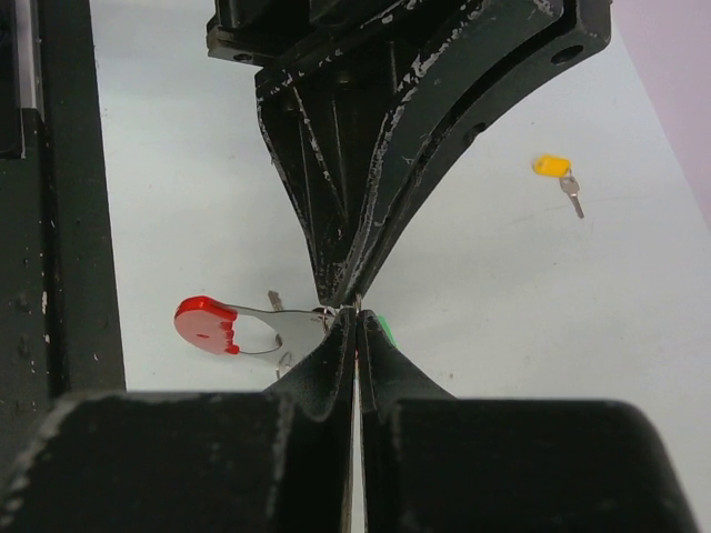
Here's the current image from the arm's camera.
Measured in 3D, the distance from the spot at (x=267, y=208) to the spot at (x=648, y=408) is 16.9 in.
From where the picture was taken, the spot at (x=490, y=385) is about 15.3 in away.
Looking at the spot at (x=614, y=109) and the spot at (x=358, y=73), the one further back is the spot at (x=614, y=109).
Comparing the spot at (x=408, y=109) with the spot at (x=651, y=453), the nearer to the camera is the spot at (x=651, y=453).
